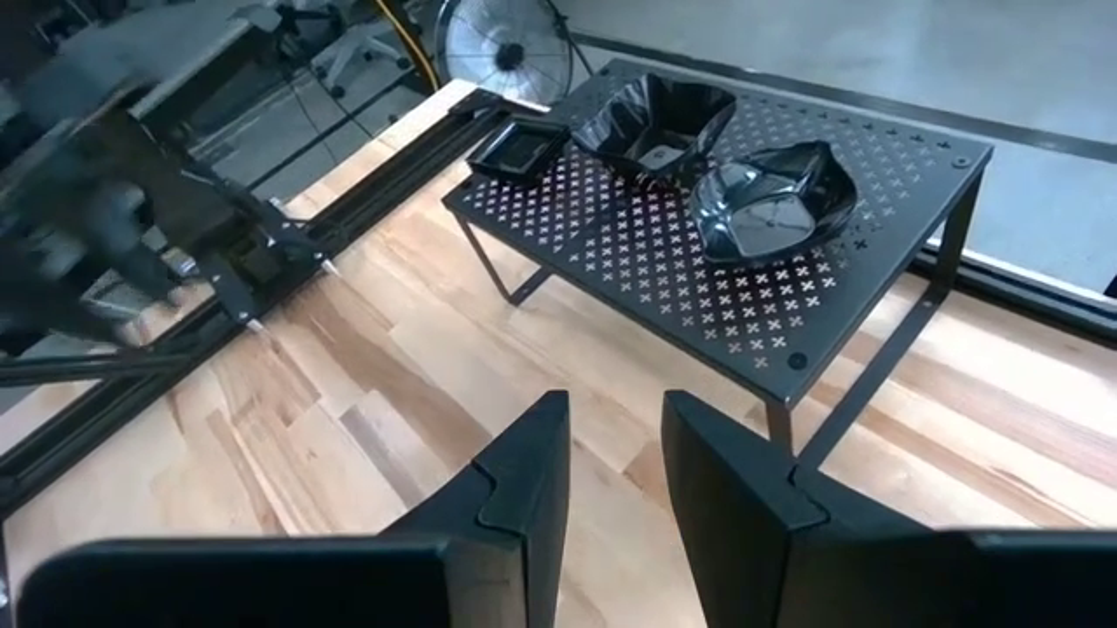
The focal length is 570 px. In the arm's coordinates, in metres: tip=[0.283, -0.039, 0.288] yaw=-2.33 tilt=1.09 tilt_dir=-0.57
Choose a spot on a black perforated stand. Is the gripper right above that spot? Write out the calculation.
Black perforated stand: at (765, 321)
Spot straight below the gripper: below the picture
Offset right in the picture ≈ 0.040 m
Offset up in the picture ≈ 0.139 m
Picture right, in the arm's axes = (cos(yaw), sin(yaw)) = (cos(-2.33), sin(-2.33)) = (-0.688, -0.725)
Picture up, in the arm's axes = (-sin(yaw), cos(yaw)) = (0.725, -0.688)
Move = offset right * picture right + offset up * picture up = 0.040 * (-0.688, -0.725) + 0.139 * (0.725, -0.688) = (0.073, -0.125) m
Target = tip + move = (0.283, -0.039) + (0.073, -0.125) = (0.356, -0.164) m
Length of the move = sqrt(0.073^2 + (-0.125)^2) = 0.145 m
Lined up (within 0.02 m)? 0.145 >= 0.02, so no
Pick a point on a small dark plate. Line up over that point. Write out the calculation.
Small dark plate: at (517, 154)
Spot straight below the gripper: below the picture
Offset right in the picture ≈ -0.105 m
Offset up in the picture ≈ 0.320 m
Picture right, in the arm's axes = (cos(yaw), sin(yaw)) = (cos(-2.33), sin(-2.33)) = (-0.688, -0.725)
Picture up, in the arm's axes = (-sin(yaw), cos(yaw)) = (0.725, -0.688)
Move = offset right * picture right + offset up * picture up = -0.105 * (-0.688, -0.725) + 0.320 * (0.725, -0.688) = (0.304, -0.144) m
Target = tip + move = (0.283, -0.039) + (0.304, -0.144) = (0.587, -0.183) m
Length of the move = sqrt(0.304^2 + (-0.144)^2) = 0.336 m
Lined up before moving (within 0.02 m)? 0.336 >= 0.02, so no
